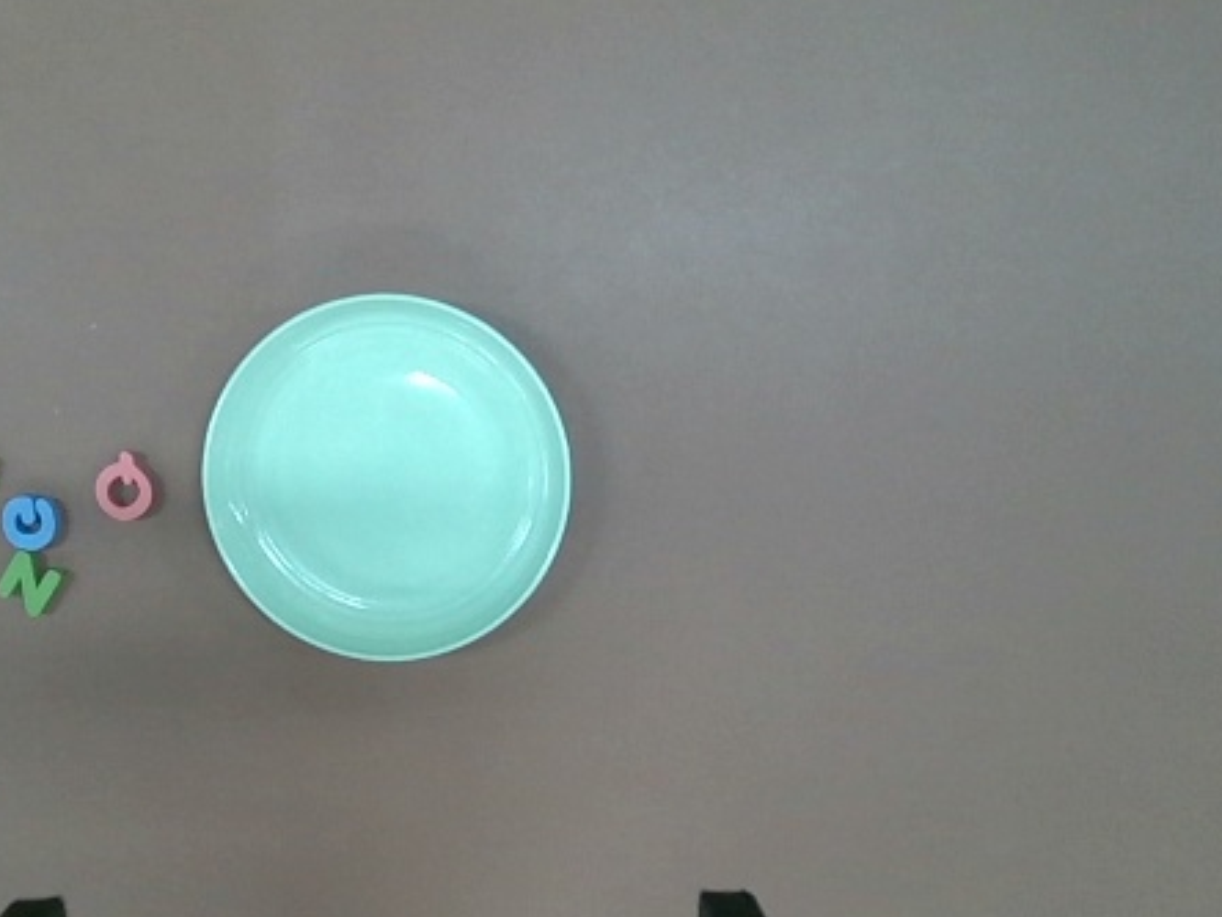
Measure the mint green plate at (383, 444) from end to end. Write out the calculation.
Real size ≈ 19.8 cm
Endpoints: (255, 346), (516, 607)
Apparent size = √((516 - 255)² + (607 - 346)²) = 369 px
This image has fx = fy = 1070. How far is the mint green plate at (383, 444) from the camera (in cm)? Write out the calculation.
Depth = focal length × real size / apparent size = 1070 × 19.8 / 369 = 57.4 cm
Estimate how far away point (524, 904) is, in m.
0.635
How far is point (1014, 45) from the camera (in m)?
0.543
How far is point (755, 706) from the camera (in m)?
0.608
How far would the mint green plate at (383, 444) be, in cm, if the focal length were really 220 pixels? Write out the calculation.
Depth = focal length × real size / apparent size = 220 × 19.8 / 369 = 11.8 cm
